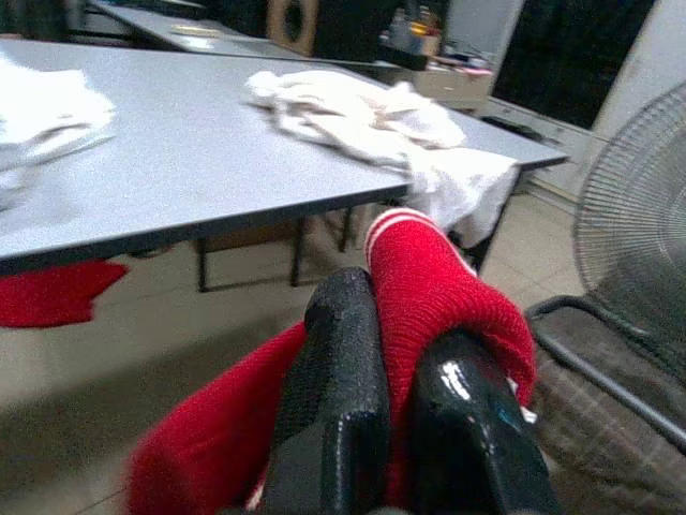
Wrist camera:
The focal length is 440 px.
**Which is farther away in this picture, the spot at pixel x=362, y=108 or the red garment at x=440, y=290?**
The spot at pixel x=362, y=108 is farther.

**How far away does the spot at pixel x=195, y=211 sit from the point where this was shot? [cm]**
It's about 41.1 cm away.

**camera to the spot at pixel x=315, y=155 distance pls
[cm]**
Depth: 59.4 cm.

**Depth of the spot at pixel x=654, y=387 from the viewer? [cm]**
79.8 cm or so.

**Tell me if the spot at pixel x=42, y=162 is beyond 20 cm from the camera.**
Yes.

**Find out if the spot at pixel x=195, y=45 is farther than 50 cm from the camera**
Yes.

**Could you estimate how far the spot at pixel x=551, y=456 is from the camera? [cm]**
Depth: 78.6 cm.

